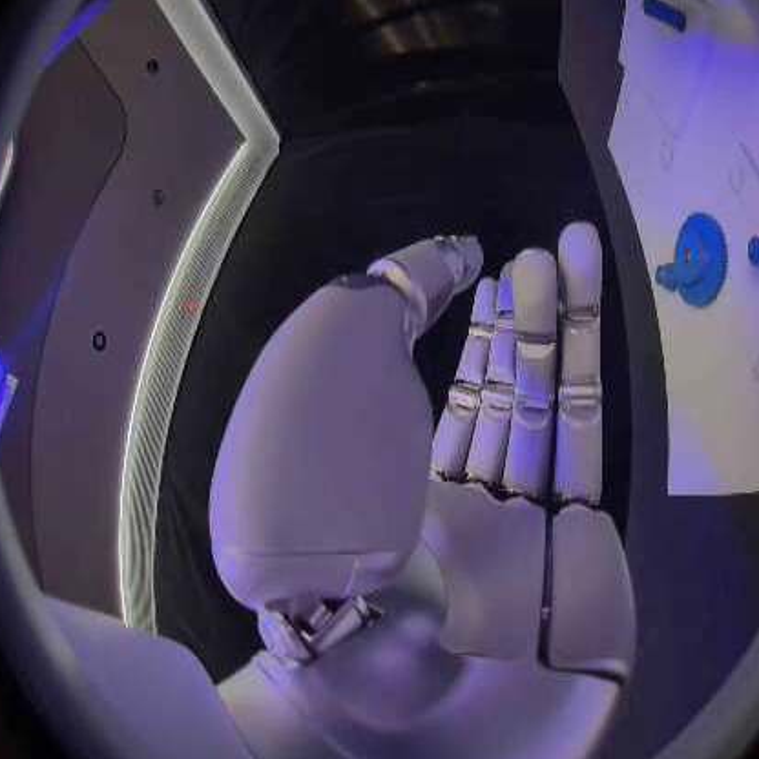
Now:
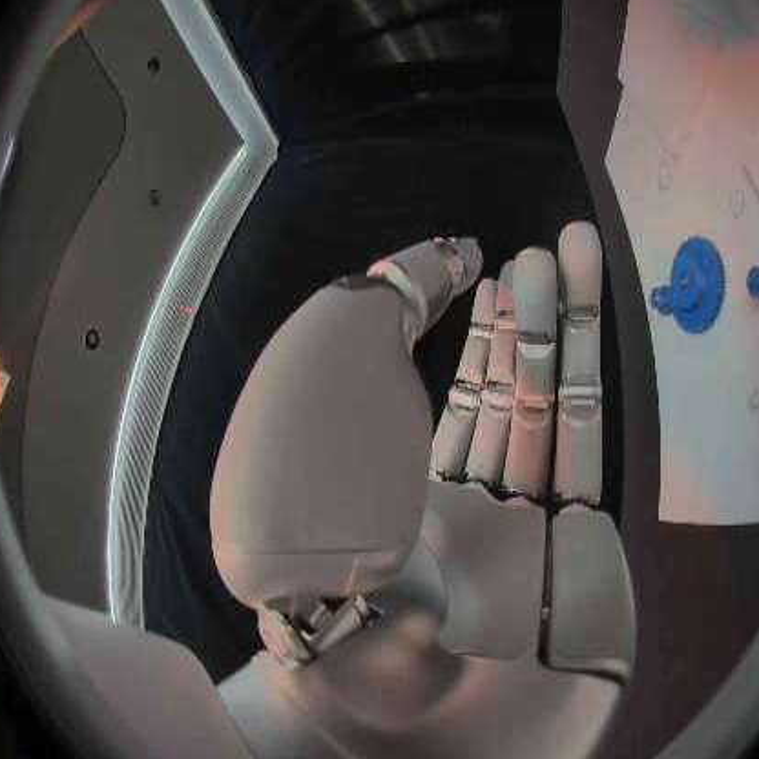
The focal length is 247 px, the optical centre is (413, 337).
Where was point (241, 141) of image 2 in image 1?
[243, 138]
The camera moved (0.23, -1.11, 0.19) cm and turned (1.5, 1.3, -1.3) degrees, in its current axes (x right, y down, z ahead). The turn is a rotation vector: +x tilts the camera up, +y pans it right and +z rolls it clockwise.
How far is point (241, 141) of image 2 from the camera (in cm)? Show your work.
In image 1: (243, 138)
Lens distortion: too large to triangulate
Depth by eye ≈ 125.6 cm
